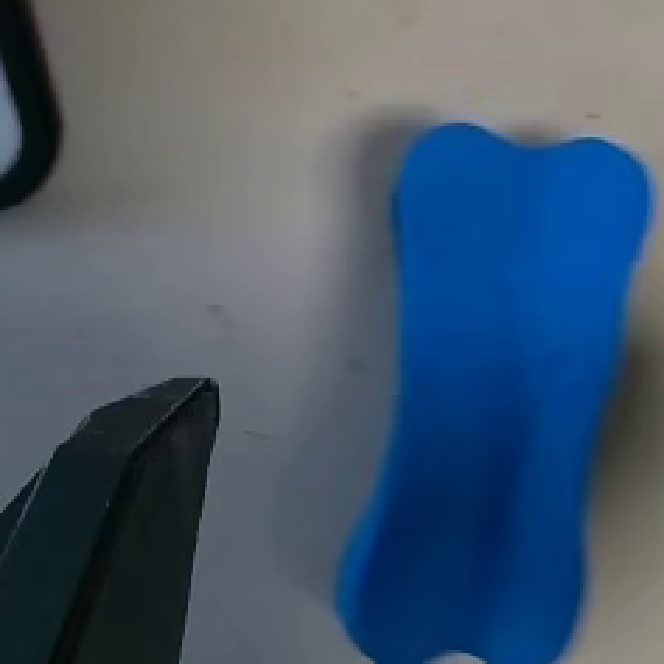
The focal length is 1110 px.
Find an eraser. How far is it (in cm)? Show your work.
Location: (497, 396)
Edges: (456, 652), (530, 145)
Size in the image = √((530 - 456)² + (652 - 145)²) = 512 px
True size ≈ 6.5 cm
Distance = focal length × true size / size in the image = 1110 × 6.5 / 512 = 14.1 cm
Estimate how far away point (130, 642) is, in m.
0.09
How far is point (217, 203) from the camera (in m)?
0.16
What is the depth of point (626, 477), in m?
0.16
